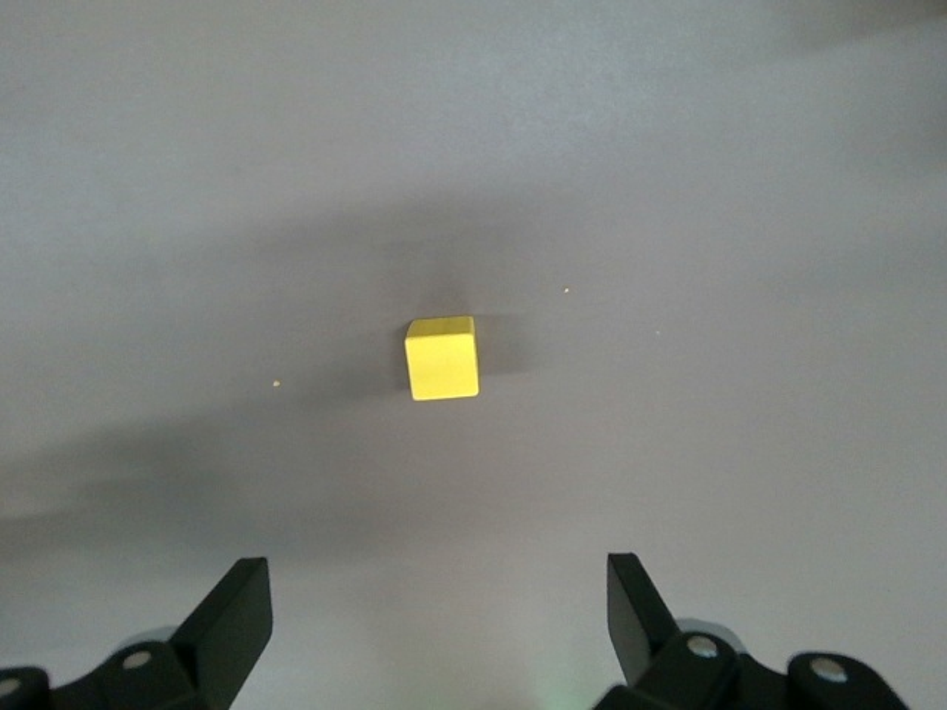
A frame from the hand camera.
Question for the scene: gripper goes 0.5 meters ahead in its facing direction — is the yellow block still beyond it?
no
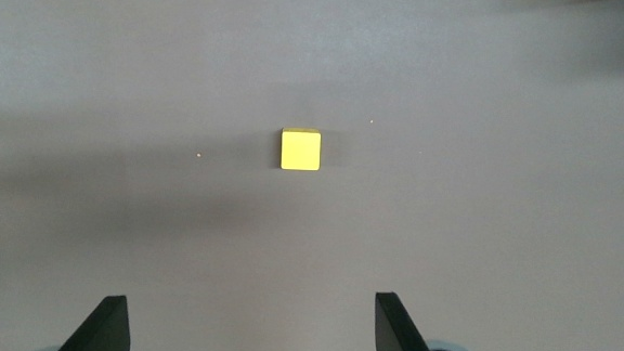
Question for the scene: gripper goes 0.55 meters ahead in its facing direction — is the yellow block still beyond it?
no
